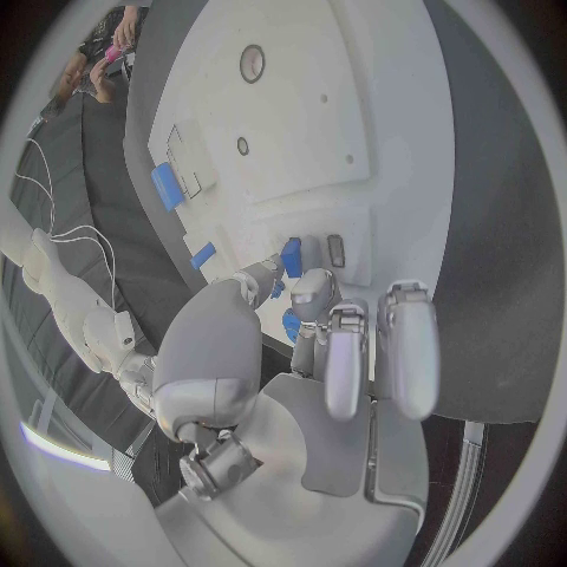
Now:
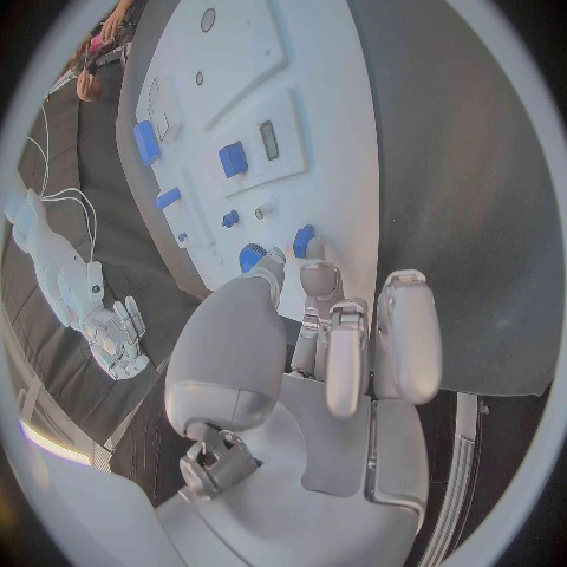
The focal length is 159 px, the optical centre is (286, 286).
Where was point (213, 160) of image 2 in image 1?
[259, 230]
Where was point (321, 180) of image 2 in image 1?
[381, 291]
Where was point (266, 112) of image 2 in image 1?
[337, 224]
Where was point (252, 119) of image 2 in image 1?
[318, 223]
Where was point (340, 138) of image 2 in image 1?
[407, 267]
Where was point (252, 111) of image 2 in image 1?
[319, 215]
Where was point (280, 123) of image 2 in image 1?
[353, 241]
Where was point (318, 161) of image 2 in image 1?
[381, 277]
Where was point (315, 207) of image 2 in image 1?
[370, 306]
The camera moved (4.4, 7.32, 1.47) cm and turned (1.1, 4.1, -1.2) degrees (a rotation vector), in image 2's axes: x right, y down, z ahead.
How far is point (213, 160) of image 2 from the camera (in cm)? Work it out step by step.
Match in image 1: (259, 230)
Lens distortion: too large to triangulate
Estimated depth ~ 14.9 cm
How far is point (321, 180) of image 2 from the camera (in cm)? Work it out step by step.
Match in image 1: (381, 291)
Lens distortion: too large to triangulate
Estimated depth ~ 11.2 cm
